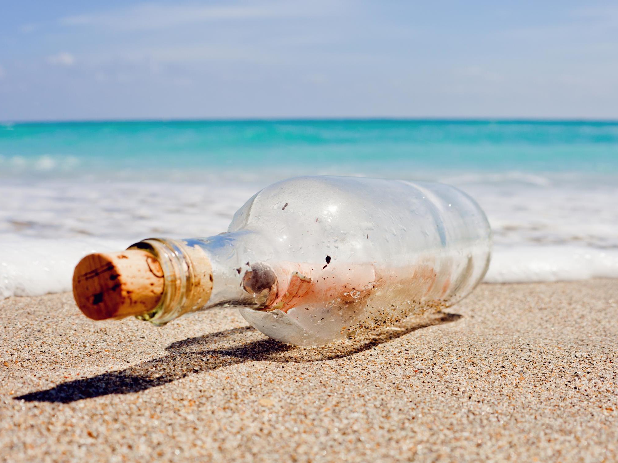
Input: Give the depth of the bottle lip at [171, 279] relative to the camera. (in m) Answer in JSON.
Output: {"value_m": 0.314}
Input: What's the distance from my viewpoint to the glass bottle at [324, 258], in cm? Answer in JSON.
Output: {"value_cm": 37.5}
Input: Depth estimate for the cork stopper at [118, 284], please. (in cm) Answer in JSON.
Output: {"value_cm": 30.6}
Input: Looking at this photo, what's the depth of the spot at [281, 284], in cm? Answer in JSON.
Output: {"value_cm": 35.9}
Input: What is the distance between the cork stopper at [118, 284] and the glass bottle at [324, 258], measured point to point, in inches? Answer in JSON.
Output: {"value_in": 4.0}
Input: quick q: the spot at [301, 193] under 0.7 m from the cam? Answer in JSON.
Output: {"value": true}
